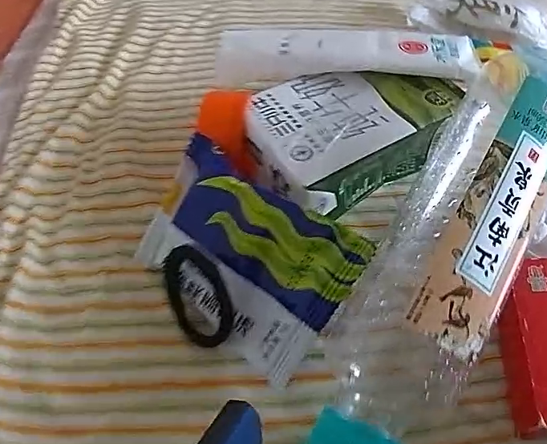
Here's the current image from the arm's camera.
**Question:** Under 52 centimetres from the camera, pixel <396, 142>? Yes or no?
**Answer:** Yes

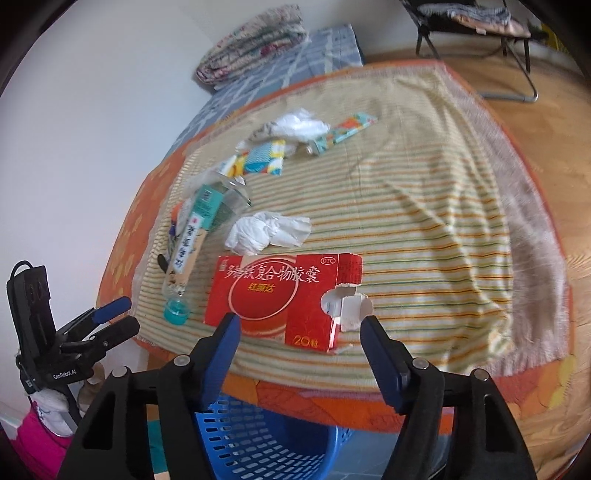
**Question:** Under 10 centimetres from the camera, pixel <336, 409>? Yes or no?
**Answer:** No

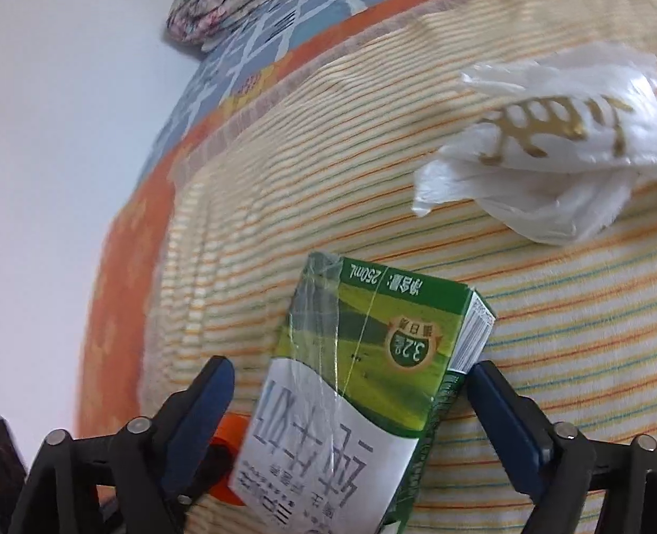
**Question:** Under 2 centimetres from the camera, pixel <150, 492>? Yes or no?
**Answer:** No

